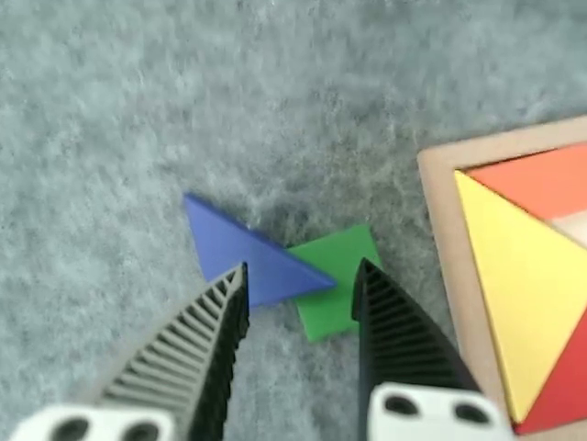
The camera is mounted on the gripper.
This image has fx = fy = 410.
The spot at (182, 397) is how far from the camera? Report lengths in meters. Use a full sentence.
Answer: In camera coordinates, the spot at (182, 397) has a depth of 0.078 meters.
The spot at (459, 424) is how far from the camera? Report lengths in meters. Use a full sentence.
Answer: In camera coordinates, the spot at (459, 424) has a depth of 0.074 meters.
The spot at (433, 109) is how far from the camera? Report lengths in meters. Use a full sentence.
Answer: In camera coordinates, the spot at (433, 109) has a depth of 0.172 meters.
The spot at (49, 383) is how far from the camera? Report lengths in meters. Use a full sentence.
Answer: In camera coordinates, the spot at (49, 383) has a depth of 0.164 meters.
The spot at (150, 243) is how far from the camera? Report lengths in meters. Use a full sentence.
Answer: In camera coordinates, the spot at (150, 243) has a depth of 0.168 meters.
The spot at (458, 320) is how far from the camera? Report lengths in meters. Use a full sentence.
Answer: In camera coordinates, the spot at (458, 320) has a depth of 0.161 meters.
